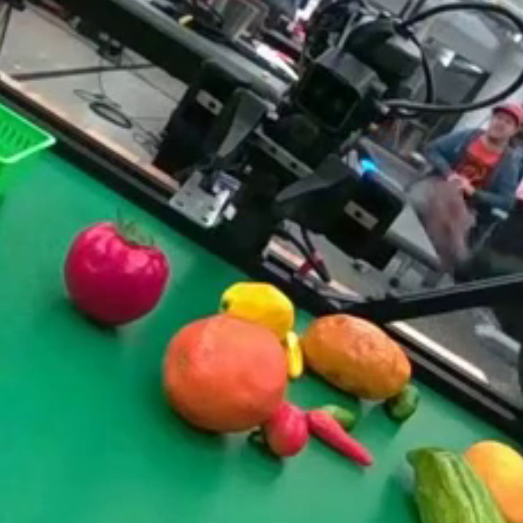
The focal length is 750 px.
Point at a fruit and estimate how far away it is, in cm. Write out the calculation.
Location: (221, 358)
Edge pixels: (164, 373), (285, 373)
Span in the image = 285 - 164 = 121 px
True span ≈ 7.3 cm
Depth = focal length × true span / span in the image = 750 × 7.3 / 121 = 45.2 cm
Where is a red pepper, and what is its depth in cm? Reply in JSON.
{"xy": [324, 425], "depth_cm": 53.8}
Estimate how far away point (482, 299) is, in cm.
75.8
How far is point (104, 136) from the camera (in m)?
0.87
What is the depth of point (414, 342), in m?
0.81
